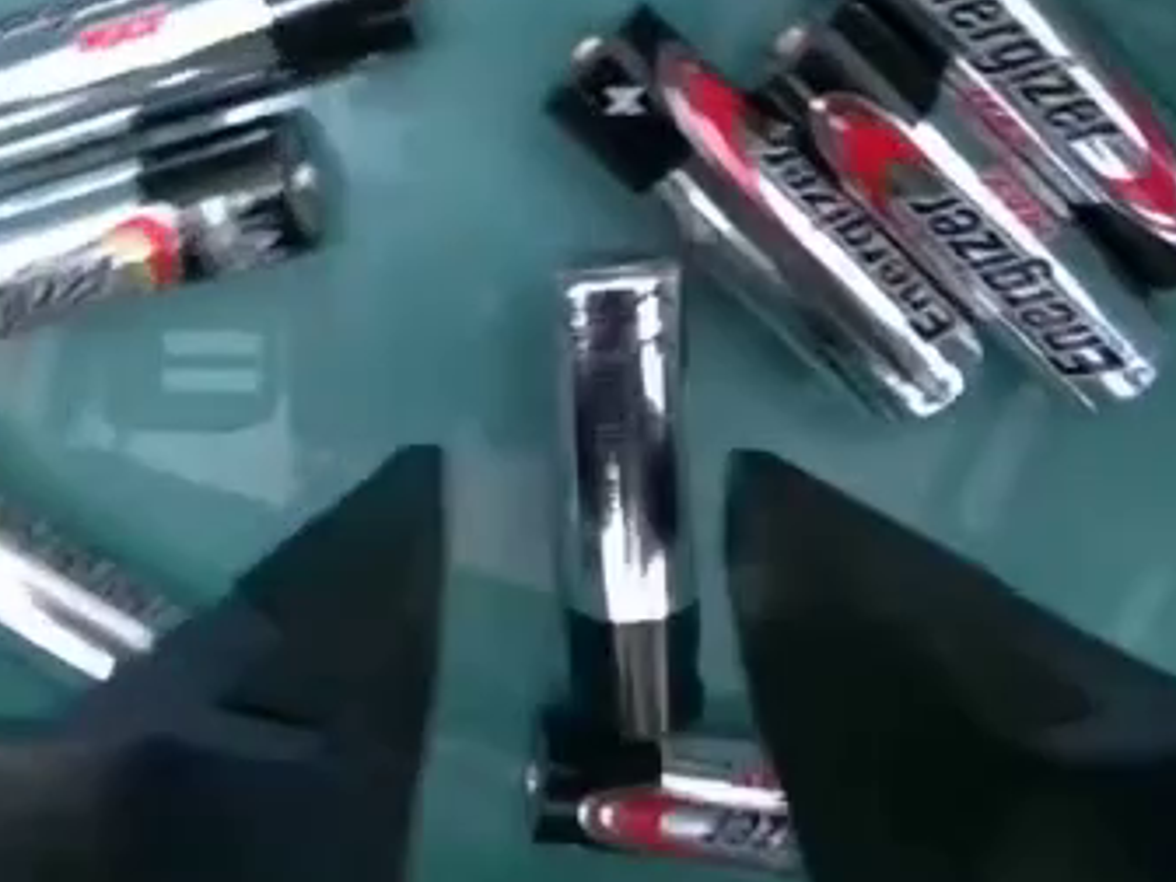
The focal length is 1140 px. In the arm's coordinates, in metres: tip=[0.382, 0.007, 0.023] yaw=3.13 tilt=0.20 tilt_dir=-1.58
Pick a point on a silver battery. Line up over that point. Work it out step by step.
Silver battery: pixel (624, 456)
Going straight down, the gripper lands at: (589, 487)
Error right in the image ≈ 0.004 m
Error up in the image ≈ 0.004 m
Image right, in the arm's axes = (cos(yaw), sin(yaw)) = (cos(3.13), sin(3.13)) = (-1.000, 0.012)
Image up, in the arm's axes = (-sin(yaw), cos(yaw)) = (-0.012, -1.000)
Move = error right × image right + error up × image up = 0.004 × (-1.000, 0.012) + 0.004 × (-0.012, -1.000) = (-0.004, -0.004) m
Goal = tip + move = (0.382, 0.007) + (-0.004, -0.004) = (0.378, 0.003) m
Distance to move = √((-0.004)² + (-0.004)²) = 0.006 m
Lined up before moving (within 0.02 m)? 0.006 < 0.02, so yes
